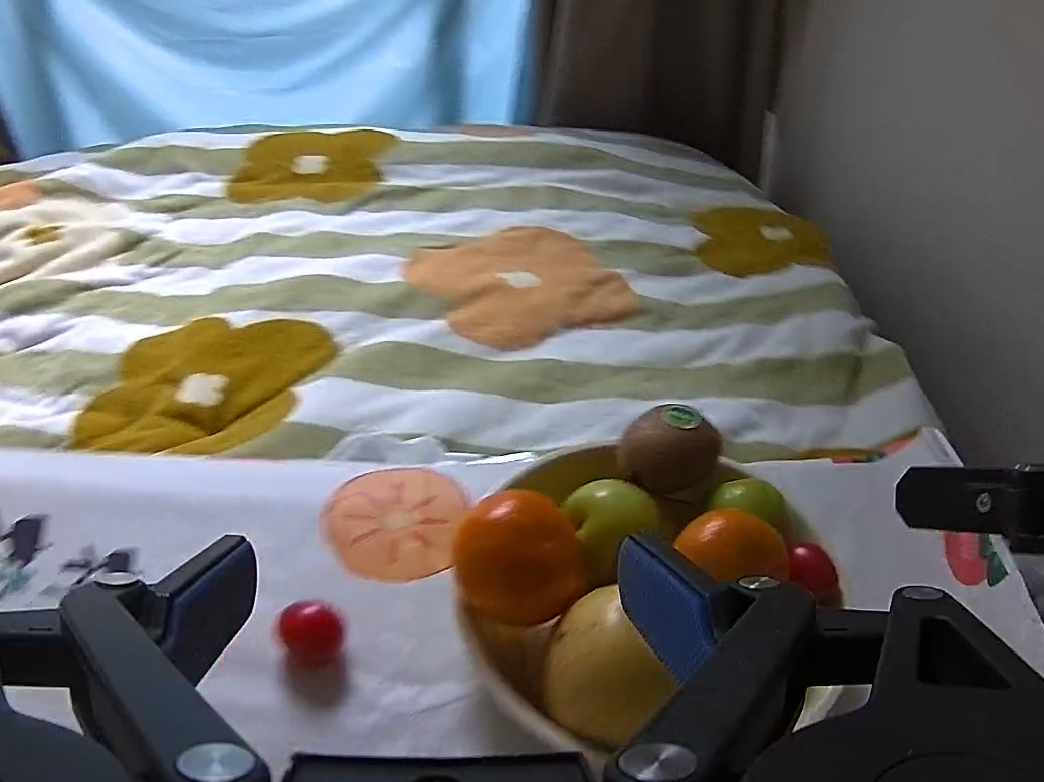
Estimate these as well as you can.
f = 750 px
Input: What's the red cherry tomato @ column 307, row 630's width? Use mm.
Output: 31
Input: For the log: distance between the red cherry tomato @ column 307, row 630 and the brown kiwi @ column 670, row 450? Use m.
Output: 0.197
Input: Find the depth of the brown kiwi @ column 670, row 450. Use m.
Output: 0.363
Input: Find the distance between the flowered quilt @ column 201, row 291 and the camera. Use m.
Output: 0.941
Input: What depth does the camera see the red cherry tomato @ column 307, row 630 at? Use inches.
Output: 13.0
